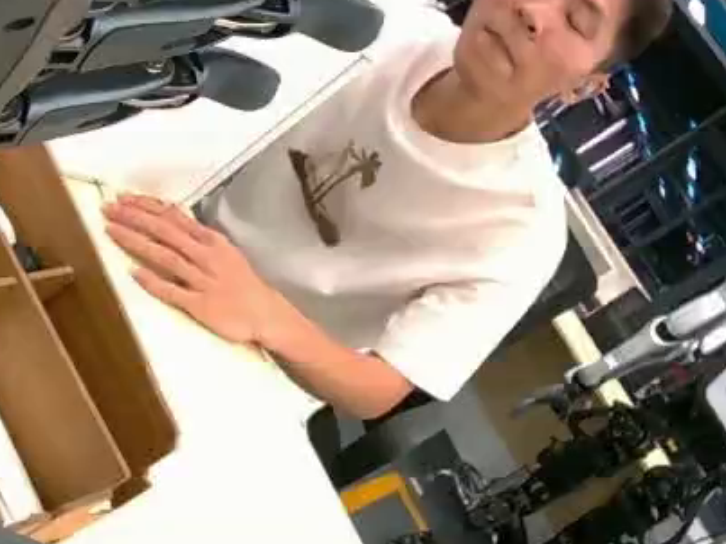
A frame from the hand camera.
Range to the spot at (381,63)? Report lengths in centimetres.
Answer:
93.5 centimetres
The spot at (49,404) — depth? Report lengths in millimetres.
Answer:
368 millimetres
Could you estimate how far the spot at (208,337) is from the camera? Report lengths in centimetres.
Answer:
71.1 centimetres
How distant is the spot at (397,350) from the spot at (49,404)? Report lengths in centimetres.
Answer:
54.8 centimetres
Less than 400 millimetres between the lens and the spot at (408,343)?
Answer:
No
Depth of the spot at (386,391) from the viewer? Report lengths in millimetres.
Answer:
867 millimetres
